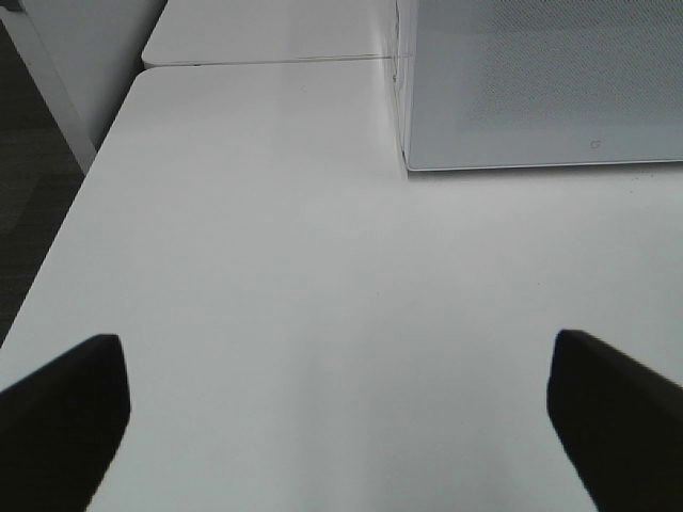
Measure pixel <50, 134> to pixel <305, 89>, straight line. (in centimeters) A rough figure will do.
160 centimetres.
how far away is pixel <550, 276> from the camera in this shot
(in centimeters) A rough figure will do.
43 centimetres.
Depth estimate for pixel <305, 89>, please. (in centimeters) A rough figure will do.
64 centimetres.
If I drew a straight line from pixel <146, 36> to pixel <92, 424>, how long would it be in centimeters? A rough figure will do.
78 centimetres.
